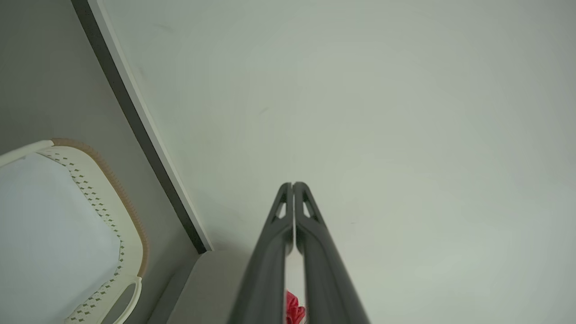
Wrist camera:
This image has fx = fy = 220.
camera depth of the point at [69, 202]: 367 mm
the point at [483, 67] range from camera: 466 mm
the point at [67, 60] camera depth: 436 mm
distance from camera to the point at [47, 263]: 328 mm
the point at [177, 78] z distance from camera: 526 mm
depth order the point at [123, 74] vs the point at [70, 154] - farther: The point at [123, 74]
